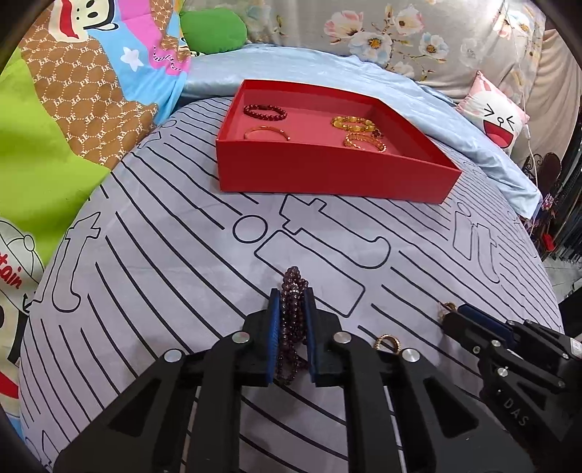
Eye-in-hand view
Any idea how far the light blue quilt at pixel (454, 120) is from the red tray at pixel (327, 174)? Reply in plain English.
From the light blue quilt at pixel (454, 120) to the red tray at pixel (327, 174) it is 716mm.
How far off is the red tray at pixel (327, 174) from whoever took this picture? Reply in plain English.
Relative to the camera, the red tray at pixel (327, 174) sits at a depth of 176mm.
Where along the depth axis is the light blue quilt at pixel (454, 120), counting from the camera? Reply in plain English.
By my estimate, the light blue quilt at pixel (454, 120) is 529mm from the camera.
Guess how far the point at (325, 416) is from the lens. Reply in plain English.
The estimated depth of the point at (325, 416) from the camera is 89mm.
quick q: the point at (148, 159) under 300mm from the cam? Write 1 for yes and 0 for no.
1
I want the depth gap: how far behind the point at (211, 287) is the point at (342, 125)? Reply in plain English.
How much farther the point at (342, 125) is than the point at (211, 287) from the camera: 175mm.
